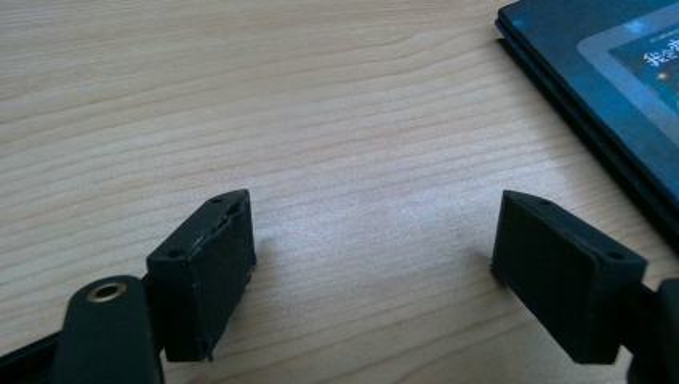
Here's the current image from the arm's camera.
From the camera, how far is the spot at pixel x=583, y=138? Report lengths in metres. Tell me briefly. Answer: Estimated at 0.126 metres.
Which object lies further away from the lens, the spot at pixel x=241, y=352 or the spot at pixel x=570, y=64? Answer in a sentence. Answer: The spot at pixel x=570, y=64, it's more distant.
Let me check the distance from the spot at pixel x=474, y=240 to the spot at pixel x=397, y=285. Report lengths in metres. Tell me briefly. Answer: About 0.028 metres.
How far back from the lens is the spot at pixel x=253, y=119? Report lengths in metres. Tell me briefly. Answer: 0.132 metres, roughly.
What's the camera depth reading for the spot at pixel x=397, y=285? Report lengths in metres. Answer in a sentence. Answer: The camera is 0.100 metres from the spot at pixel x=397, y=285.
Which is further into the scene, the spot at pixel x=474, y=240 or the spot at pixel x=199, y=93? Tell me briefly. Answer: The spot at pixel x=199, y=93, I'd say.
